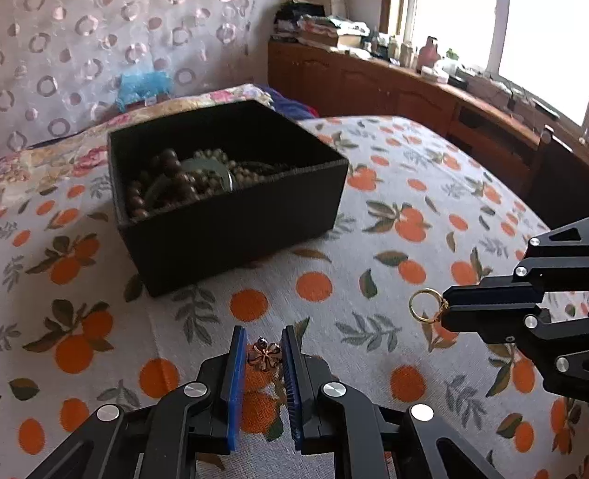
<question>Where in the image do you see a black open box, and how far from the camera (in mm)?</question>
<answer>(228, 208), 133 millimeters</answer>
